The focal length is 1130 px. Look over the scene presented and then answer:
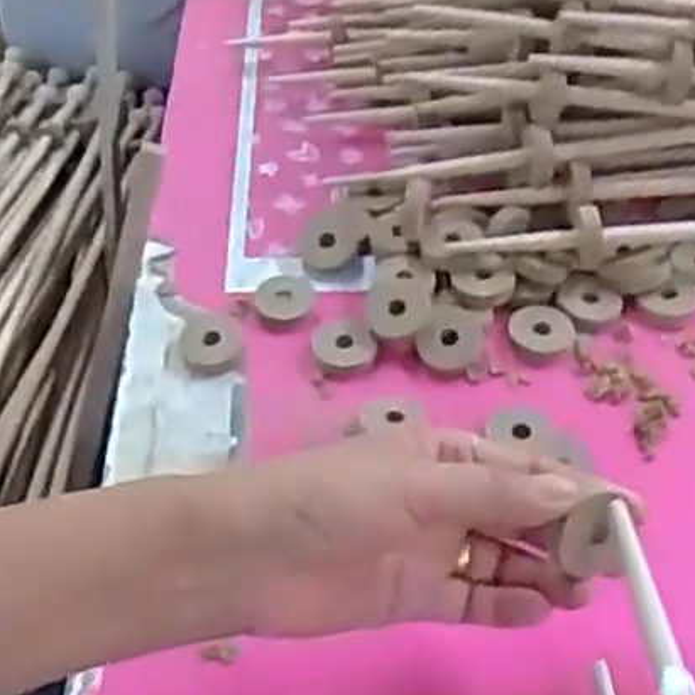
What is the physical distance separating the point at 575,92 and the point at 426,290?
0.14m

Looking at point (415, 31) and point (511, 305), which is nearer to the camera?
point (511, 305)

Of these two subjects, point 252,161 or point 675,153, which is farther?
point 252,161

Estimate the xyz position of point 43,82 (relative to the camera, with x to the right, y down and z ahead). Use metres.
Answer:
(-0.272, -0.237, 0.989)

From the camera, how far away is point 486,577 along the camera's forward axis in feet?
1.49

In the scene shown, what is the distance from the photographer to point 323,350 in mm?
599

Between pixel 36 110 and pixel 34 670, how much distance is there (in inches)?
26.63

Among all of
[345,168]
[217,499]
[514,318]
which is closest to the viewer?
[217,499]

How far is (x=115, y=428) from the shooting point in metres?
0.58

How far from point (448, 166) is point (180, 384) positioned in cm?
20.3

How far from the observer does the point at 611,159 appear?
63.9 centimetres

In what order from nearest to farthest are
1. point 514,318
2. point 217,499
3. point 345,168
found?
point 217,499 < point 514,318 < point 345,168

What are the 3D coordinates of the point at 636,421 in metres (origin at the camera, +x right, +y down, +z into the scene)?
(0.143, 0.037, 0.567)

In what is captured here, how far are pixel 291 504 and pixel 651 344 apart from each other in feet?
0.94

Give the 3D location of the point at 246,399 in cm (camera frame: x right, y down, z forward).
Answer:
(-5.3, 2.7, 59.1)

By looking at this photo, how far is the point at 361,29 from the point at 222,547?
18.46 inches

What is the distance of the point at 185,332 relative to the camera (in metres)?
0.61

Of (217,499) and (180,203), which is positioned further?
(180,203)

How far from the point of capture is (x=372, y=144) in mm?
716

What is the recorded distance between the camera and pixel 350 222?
661mm

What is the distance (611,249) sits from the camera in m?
0.61

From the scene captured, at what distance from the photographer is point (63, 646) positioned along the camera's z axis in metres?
0.38

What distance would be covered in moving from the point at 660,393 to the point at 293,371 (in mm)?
189
